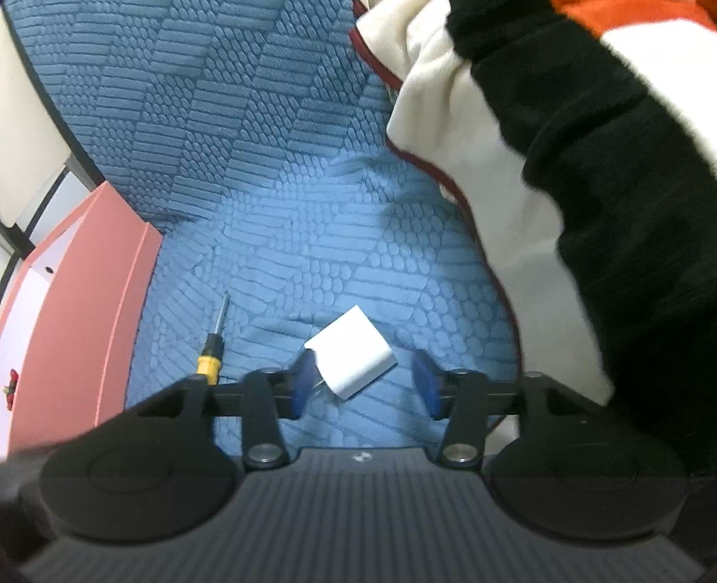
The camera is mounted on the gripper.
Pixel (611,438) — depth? 5.0 cm
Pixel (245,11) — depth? 22.0 cm
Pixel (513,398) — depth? 8.1 cm
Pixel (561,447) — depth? 5.2 cm
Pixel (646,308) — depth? 6.5 cm
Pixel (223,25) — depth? 22.5 cm
